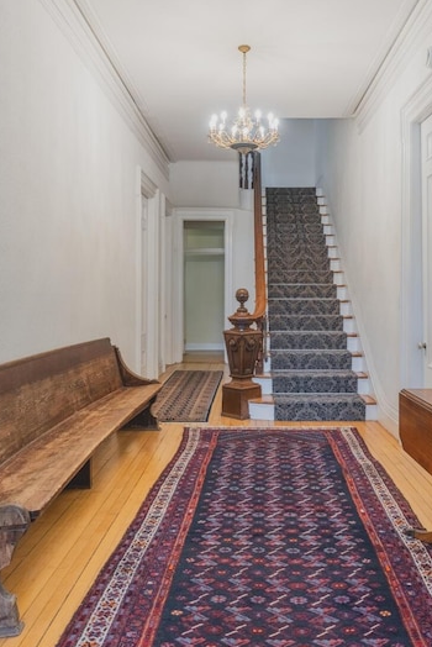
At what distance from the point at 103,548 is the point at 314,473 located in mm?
1487

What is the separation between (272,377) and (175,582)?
129 inches

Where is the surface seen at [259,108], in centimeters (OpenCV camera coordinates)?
(44, -214, 580)

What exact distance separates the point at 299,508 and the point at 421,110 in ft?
8.48

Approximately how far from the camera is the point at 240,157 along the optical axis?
825 centimetres

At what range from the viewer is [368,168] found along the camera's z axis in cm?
564

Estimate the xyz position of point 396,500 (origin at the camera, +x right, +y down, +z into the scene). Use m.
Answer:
(0.96, 0.92, 3.18)

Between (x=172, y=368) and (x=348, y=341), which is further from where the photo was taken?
(x=172, y=368)

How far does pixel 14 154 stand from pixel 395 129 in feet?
9.45

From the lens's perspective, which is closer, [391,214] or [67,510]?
[67,510]

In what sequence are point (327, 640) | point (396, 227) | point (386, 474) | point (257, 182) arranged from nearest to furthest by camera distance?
point (327, 640)
point (386, 474)
point (396, 227)
point (257, 182)

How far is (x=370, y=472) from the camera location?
3.67m

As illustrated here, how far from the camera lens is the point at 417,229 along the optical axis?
4167 millimetres

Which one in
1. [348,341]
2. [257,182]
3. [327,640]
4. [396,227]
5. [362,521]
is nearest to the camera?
[327,640]

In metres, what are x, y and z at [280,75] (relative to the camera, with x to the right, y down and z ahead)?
(0.55, -2.11, 4.94)

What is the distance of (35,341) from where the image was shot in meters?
3.32

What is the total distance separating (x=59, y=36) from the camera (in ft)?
11.9

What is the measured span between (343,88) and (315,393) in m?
2.78

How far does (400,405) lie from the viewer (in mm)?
2743

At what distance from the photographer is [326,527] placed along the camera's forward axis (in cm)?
290

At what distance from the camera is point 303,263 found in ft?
24.8

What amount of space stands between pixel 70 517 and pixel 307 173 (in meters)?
8.38

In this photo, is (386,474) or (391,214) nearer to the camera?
(386,474)
